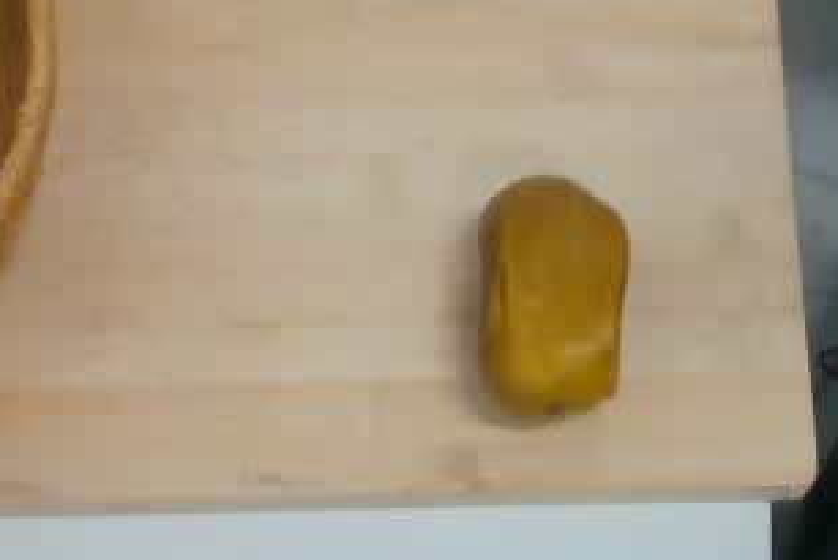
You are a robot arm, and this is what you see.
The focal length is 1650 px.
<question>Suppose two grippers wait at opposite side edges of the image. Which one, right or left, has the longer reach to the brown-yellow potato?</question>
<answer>left</answer>
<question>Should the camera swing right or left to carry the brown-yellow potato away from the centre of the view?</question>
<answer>left</answer>
